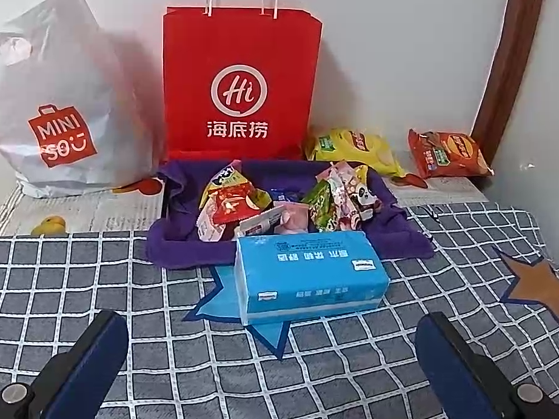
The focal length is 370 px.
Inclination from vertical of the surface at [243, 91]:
1°
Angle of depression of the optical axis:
36°
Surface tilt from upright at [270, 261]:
85°
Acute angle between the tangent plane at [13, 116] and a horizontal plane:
74°
